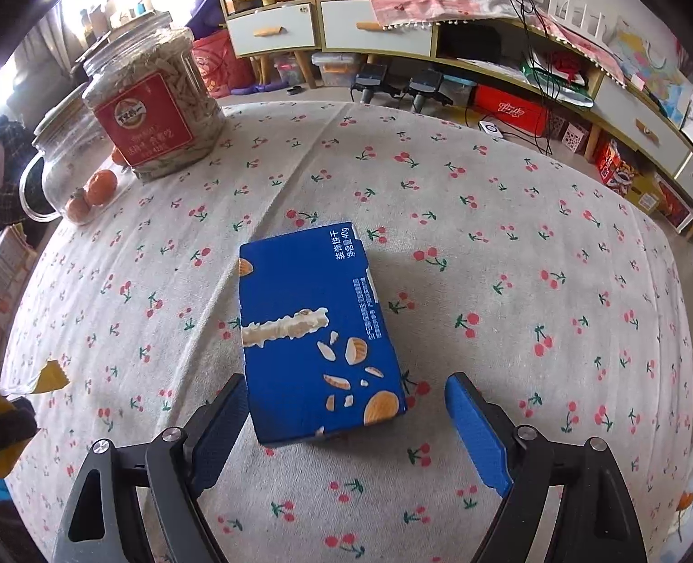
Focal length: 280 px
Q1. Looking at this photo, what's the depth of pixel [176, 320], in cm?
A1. The camera is 13.5 cm from pixel [176, 320].

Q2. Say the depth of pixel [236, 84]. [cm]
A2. 97.5 cm.

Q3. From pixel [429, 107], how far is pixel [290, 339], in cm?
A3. The distance is about 98.5 cm.

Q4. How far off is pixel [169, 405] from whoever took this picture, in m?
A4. The depth is 0.111 m.

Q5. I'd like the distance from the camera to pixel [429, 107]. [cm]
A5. Close to 80.2 cm.

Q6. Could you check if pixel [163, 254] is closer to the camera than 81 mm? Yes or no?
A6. no

